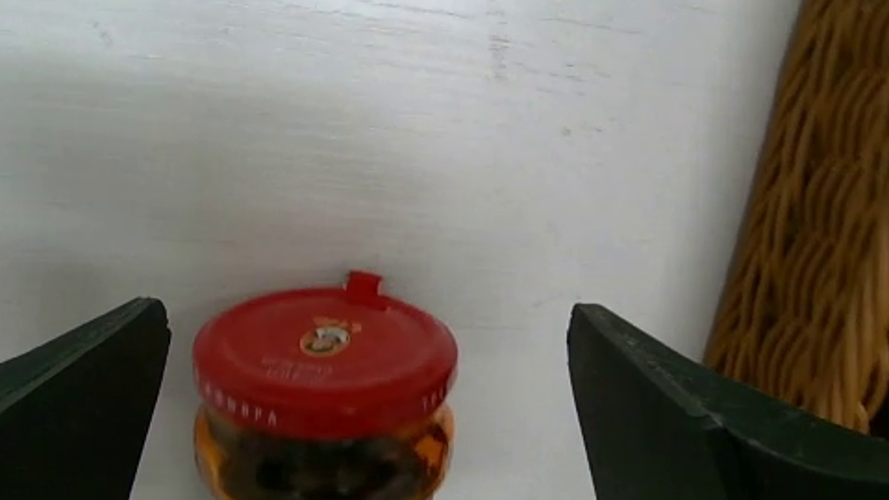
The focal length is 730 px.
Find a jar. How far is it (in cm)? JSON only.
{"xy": [323, 428], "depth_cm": 15.6}
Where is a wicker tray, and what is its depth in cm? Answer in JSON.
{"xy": [854, 230], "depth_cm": 19.7}
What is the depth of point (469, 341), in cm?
23.1
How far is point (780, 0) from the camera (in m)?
0.22
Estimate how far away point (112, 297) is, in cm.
20.1
